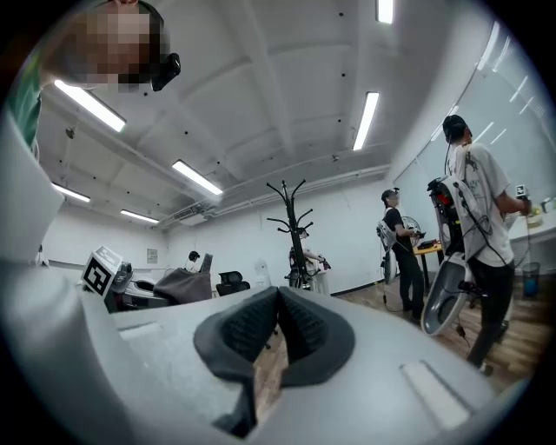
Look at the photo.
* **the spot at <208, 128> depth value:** 2.1 m
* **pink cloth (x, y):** Not in frame
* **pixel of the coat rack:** <289, 227>
